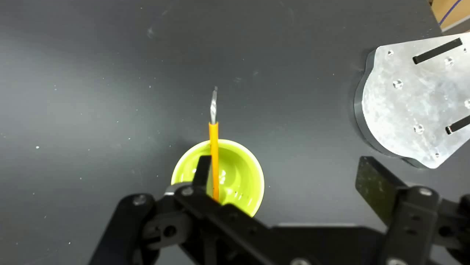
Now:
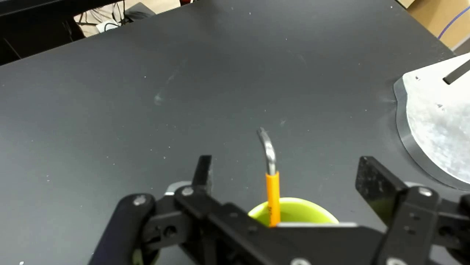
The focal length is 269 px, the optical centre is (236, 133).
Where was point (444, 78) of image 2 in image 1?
[414, 57]
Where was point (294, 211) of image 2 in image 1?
[231, 150]
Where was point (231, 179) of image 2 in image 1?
[202, 114]
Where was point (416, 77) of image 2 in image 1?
[389, 52]
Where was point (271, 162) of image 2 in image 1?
[214, 115]
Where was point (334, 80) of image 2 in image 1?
[314, 41]
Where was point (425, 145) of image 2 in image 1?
[369, 114]
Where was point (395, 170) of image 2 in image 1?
[339, 130]
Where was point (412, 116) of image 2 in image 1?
[369, 88]
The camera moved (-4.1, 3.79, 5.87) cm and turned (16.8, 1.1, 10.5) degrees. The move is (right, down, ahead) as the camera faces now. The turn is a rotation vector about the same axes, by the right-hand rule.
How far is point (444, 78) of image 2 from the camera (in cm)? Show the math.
Match in image 1: (414, 57)
Lens distortion: small
Corrected for the turn = (414, 57) rotated by (-16.8, -1.1, -10.5) degrees = (389, 109)
Disparity in x = 389 − 444 = -55 px
Pixels from centre = 389 − 236 = 153 px
Depth = (focal length × move right − pixels from centre × move ahead) / disparity = (269 × (-4.1) − 153 × 5.87) / (-55) = (-1102.9 − 898.11) / (-55) = -2001.01 / (-55) = 36.4 cm
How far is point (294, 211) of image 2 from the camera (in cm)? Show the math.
Match in image 1: (231, 150)
Lens distortion: small
Corrected for the turn = (231, 150) rotated by (-16.8, -1.1, -10.5) degrees = (236, 234)
Disparity in x = 236 − 294 = -58 px
Pixels from centre = 236 − 236 = 0 px
Depth = (focal length × move right − pixels from centre × move ahead) / disparity = (269 × (-4.1) − 0 × 5.87) / (-58) = (-1102.9 − 0) / (-58) = -1102.9 / (-58) = 19.0 cm
